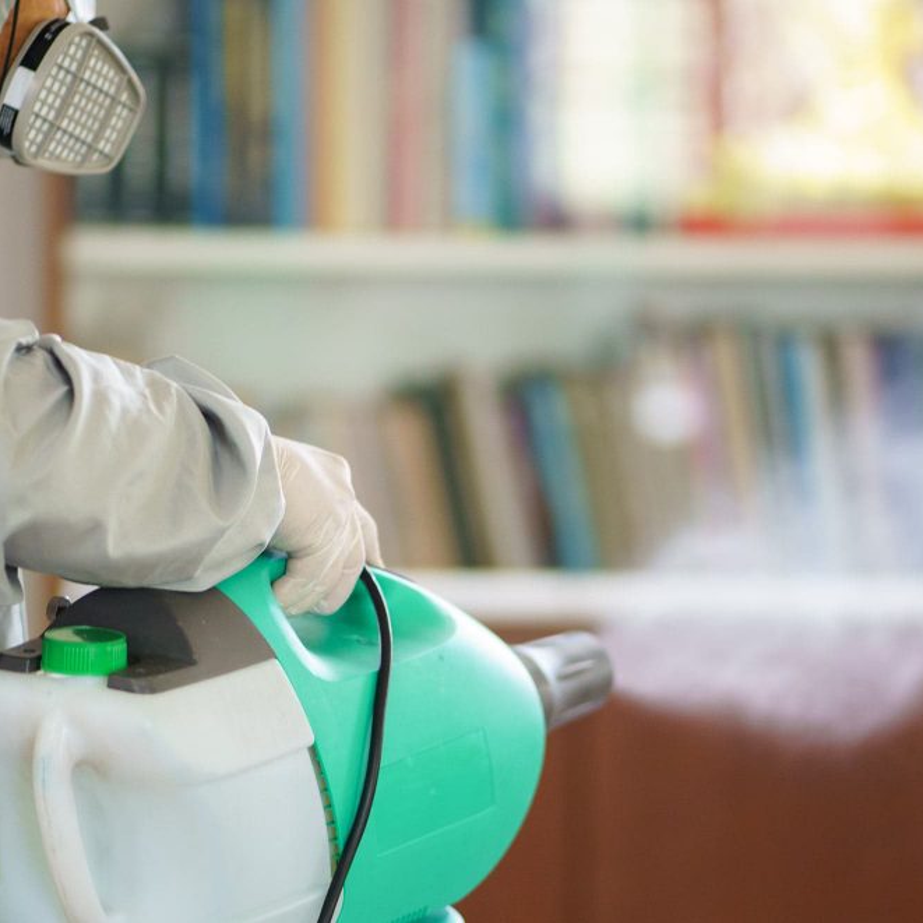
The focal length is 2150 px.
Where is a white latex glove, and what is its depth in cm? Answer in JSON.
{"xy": [319, 531], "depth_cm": 128.7}
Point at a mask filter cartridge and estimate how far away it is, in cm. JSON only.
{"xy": [69, 102], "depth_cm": 140.4}
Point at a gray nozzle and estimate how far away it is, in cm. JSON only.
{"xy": [569, 675], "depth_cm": 148.1}
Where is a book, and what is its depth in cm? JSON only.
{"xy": [489, 472], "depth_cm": 236.9}
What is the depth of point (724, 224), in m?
2.368
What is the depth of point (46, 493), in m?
1.127
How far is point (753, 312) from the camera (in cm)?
252.8
